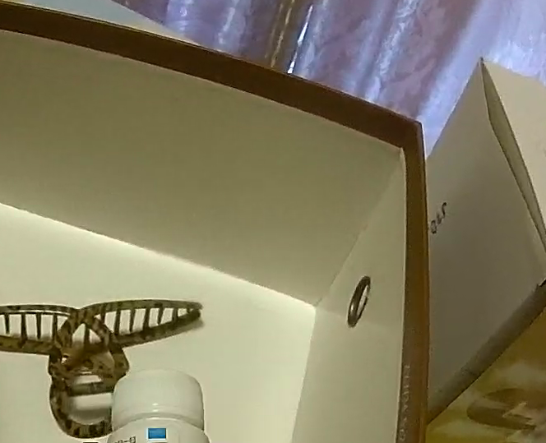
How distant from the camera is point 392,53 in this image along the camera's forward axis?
124.1 centimetres

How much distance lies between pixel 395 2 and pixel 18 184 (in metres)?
1.07

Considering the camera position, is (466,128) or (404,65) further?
(404,65)

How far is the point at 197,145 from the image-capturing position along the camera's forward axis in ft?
0.81

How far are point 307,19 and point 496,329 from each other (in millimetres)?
1175

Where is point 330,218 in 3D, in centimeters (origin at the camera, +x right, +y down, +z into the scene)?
(2.4, -0.2, 26.0)

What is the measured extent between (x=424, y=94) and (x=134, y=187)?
3.642ft

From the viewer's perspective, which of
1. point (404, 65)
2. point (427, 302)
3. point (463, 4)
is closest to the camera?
point (427, 302)

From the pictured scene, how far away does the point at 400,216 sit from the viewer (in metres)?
0.21

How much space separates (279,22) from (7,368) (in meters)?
1.18

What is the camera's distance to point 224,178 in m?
0.26

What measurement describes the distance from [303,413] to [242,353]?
0.138 ft

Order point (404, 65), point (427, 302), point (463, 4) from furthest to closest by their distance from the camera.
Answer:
point (404, 65), point (463, 4), point (427, 302)

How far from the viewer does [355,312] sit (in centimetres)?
22.5

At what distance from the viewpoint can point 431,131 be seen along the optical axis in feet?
4.31

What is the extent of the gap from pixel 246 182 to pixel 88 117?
0.07 meters

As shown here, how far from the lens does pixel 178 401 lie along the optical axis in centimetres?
13.3

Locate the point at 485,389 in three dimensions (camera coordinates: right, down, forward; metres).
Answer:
(0.078, 0.057, 0.206)

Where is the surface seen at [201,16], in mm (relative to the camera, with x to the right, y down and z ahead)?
(-149, -477, 1367)

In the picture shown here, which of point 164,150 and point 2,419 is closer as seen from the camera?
point 2,419

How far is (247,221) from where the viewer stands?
0.887 ft

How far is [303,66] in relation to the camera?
134.2 centimetres

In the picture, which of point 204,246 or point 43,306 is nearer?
point 43,306
